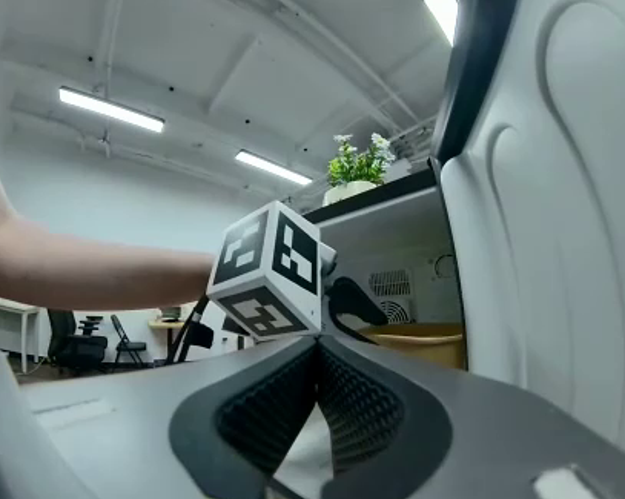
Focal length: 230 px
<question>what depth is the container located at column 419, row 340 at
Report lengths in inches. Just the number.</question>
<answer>9.2</answer>
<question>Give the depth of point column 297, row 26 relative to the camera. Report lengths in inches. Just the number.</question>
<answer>64.8</answer>
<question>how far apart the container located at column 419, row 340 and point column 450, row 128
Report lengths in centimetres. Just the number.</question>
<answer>21.1</answer>
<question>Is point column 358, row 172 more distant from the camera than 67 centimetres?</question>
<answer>no</answer>
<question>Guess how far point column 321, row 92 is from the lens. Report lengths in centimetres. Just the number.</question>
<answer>249.4</answer>
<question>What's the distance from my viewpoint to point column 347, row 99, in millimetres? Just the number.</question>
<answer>2596</answer>
